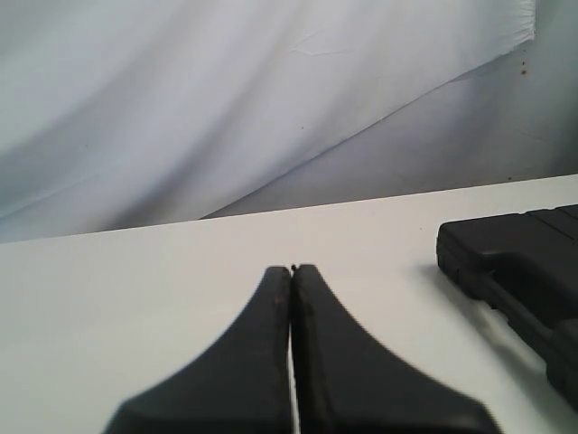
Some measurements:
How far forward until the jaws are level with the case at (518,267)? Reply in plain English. The case at (518,267) is 28.6 cm ahead.
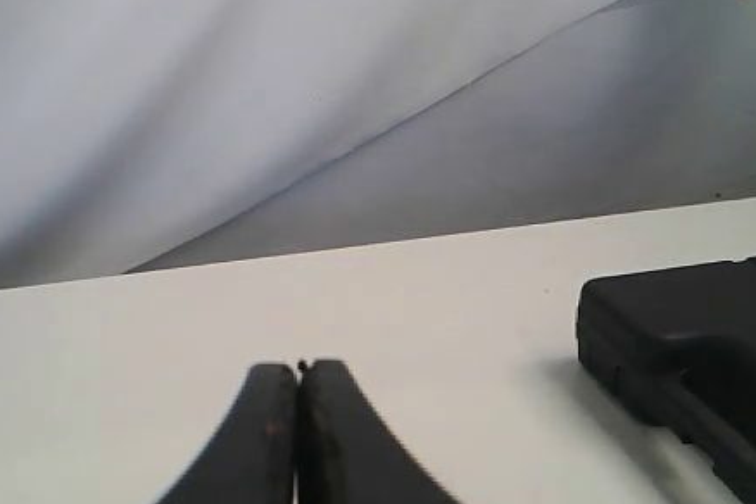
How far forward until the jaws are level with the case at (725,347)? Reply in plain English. The case at (725,347) is 29.5 cm ahead.
